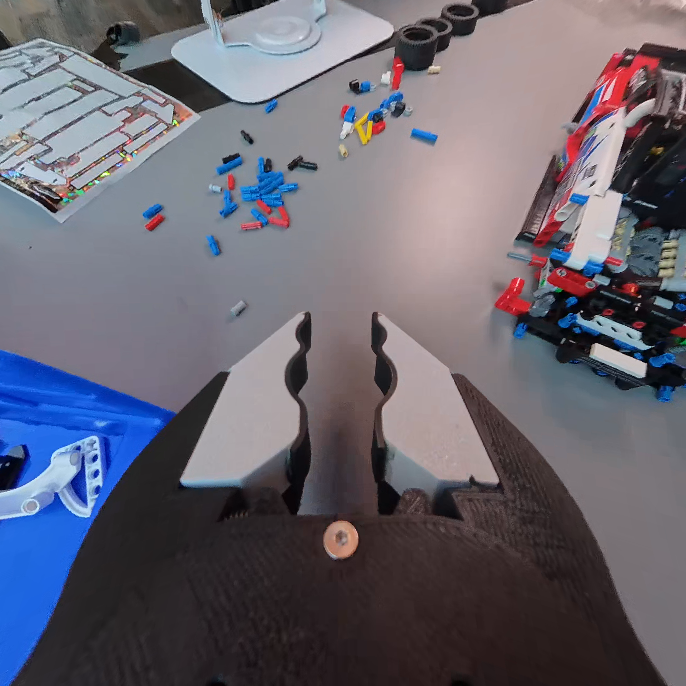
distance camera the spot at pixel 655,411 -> about 16.2 cm
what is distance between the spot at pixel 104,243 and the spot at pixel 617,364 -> about 33.9 cm
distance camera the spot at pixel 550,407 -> about 16.4 cm
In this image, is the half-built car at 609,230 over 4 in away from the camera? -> yep
